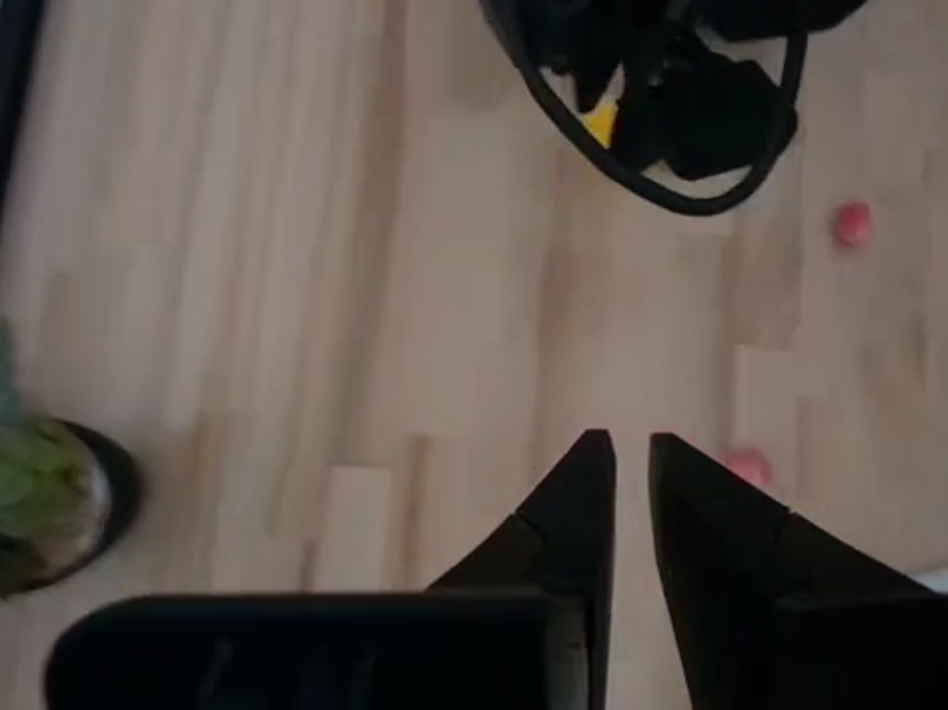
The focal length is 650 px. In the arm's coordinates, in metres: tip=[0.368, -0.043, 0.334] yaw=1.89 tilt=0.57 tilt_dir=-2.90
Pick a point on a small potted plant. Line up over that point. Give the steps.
Small potted plant: at (31, 478)
Going straight down, the gripper lands at: (563, 493)
Error right in the image ≈ -0.301 m
Error up in the image ≈ 0.007 m
Image right, in the arm's axes = (cos(yaw), sin(yaw)) = (cos(1.89), sin(1.89)) = (-0.314, 0.949)
Image up, in the arm's axes = (-sin(yaw), cos(yaw)) = (-0.949, -0.314)
Move = error right * image right + error up * image up = -0.301 * (-0.314, 0.949) + 0.007 * (-0.949, -0.314) = (0.088, -0.288) m
New position = tip + move = (0.368, -0.043) + (0.088, -0.288) = (0.456, -0.331) m
Distance to move = sqrt(0.088^2 + (-0.288)^2) = 0.301 m
Lined up before moving (within 0.02 m)? 0.301 >= 0.02, so no
